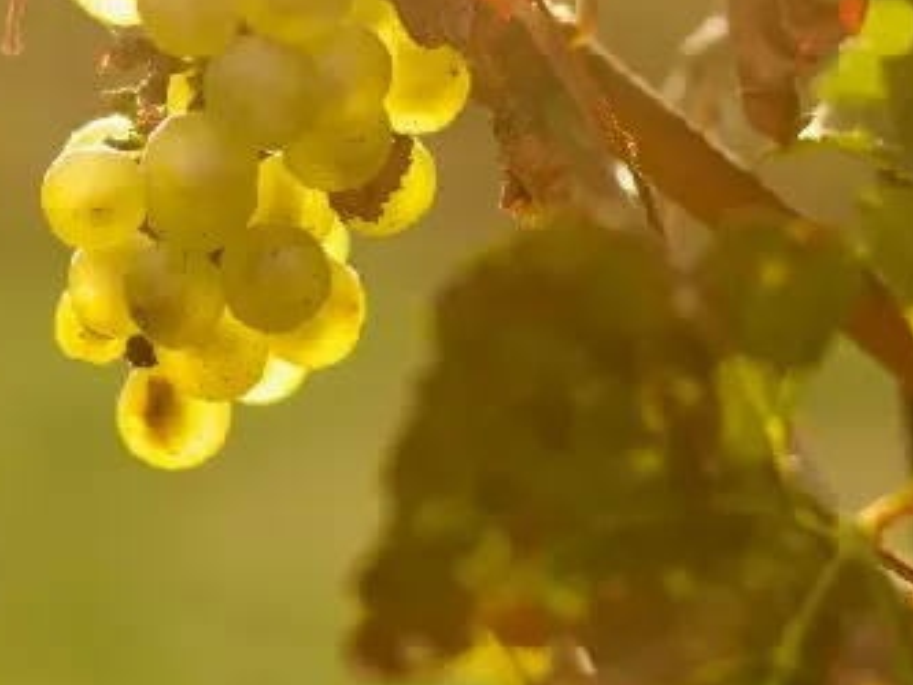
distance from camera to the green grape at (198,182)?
37.9cm
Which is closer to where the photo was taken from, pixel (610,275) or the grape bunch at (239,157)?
pixel (610,275)
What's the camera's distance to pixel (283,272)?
38.5cm
